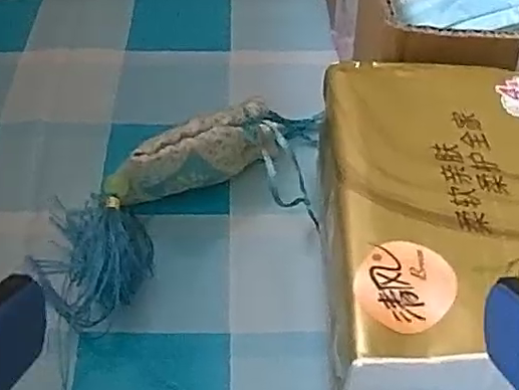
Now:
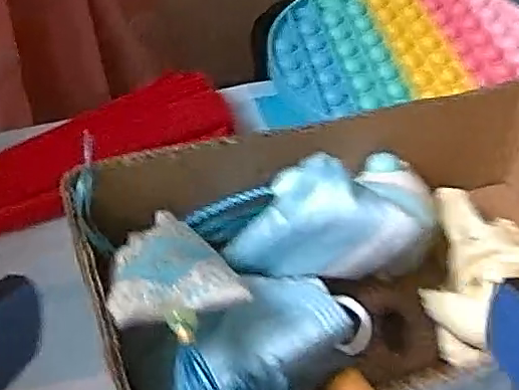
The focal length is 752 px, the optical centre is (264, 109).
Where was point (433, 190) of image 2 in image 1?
out of view
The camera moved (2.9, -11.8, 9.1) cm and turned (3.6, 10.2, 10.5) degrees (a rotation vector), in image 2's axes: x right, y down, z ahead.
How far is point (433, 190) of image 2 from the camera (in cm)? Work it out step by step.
Same point in image 1: out of view, so can't triangulate
Depth ≈ 36.6 cm
